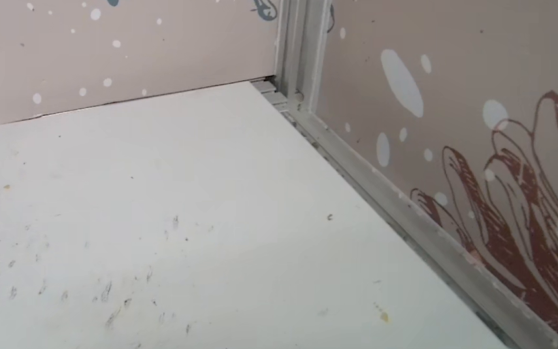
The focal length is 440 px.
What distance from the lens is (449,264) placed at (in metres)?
0.39

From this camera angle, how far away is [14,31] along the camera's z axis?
1.289 ft

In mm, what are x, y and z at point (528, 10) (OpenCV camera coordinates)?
(138, -89, 316)

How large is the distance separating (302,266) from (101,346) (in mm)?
132

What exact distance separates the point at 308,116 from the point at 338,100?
0.04 metres

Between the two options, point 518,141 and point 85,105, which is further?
point 85,105

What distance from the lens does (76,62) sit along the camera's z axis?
43.6cm

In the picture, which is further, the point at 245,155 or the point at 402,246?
the point at 245,155

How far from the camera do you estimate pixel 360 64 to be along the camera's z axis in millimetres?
466

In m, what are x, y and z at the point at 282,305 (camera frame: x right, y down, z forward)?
(0.000, 0.071, 0.266)

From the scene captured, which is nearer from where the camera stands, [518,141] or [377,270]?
[377,270]

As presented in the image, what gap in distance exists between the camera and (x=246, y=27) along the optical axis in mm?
506

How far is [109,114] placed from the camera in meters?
0.42

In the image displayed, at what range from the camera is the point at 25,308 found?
0.23m

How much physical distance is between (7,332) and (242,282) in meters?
0.14

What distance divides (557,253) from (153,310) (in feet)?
0.81

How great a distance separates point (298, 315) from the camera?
26.1 centimetres
